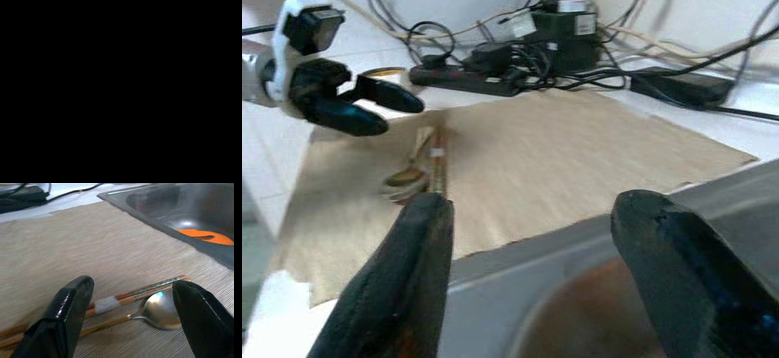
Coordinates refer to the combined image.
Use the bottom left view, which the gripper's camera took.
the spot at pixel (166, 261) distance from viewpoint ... 207 millimeters
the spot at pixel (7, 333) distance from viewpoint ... 128 millimeters
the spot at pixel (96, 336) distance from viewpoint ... 127 millimeters
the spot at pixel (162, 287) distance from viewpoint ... 167 millimeters
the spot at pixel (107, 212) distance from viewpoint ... 340 millimeters
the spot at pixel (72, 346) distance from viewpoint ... 68 millimeters
